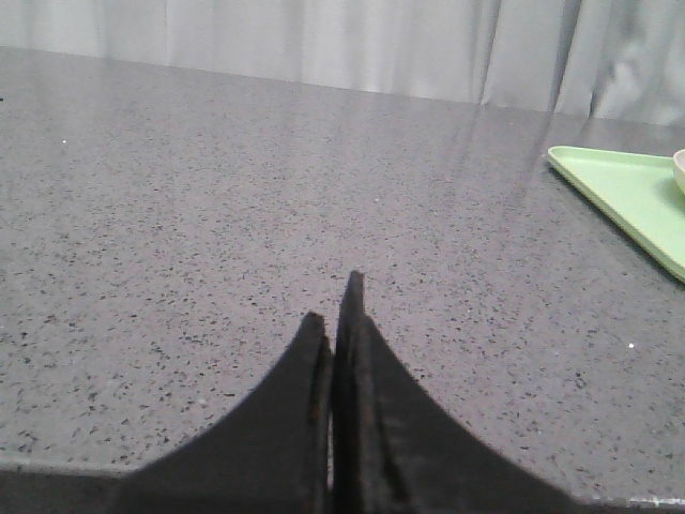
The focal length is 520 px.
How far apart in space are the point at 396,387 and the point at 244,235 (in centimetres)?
24.5

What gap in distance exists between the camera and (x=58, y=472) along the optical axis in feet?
0.536

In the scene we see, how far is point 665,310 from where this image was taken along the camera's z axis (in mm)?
296

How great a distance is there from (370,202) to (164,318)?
0.188 meters

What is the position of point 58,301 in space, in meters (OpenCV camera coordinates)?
(-0.128, 0.031, 0.238)

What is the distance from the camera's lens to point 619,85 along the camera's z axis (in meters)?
0.754

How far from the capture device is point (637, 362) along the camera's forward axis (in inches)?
9.80

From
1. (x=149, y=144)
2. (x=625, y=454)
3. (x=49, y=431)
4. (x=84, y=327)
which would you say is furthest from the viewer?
(x=149, y=144)

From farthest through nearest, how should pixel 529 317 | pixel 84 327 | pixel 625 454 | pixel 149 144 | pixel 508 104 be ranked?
pixel 508 104 > pixel 149 144 > pixel 529 317 > pixel 84 327 > pixel 625 454

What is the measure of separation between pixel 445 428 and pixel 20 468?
0.506 feet

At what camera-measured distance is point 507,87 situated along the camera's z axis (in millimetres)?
744

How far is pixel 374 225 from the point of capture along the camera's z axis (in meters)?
0.348

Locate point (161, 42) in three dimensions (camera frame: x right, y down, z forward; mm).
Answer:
(-242, -253, 702)

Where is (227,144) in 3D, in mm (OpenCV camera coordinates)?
(-102, -78, 462)

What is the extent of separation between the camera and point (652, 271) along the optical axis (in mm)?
336

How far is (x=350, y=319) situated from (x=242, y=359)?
12.3cm

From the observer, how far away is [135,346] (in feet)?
0.713

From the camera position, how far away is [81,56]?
2.325ft

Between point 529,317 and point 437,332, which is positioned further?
point 529,317

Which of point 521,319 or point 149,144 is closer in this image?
point 521,319

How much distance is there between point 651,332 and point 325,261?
0.573 feet

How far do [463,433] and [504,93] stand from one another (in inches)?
29.39

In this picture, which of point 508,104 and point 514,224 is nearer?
point 514,224
